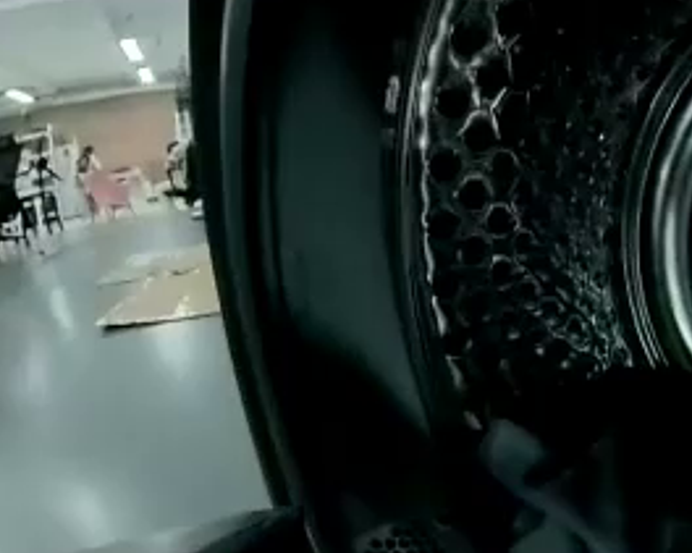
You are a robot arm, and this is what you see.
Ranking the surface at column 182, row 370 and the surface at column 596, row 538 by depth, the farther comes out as the surface at column 182, row 370.
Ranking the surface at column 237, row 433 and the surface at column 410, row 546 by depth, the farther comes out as the surface at column 237, row 433.
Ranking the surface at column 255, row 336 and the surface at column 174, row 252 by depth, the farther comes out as the surface at column 174, row 252.
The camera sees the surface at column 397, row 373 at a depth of 0.200m.
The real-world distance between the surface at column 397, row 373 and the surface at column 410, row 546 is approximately 0.089m.
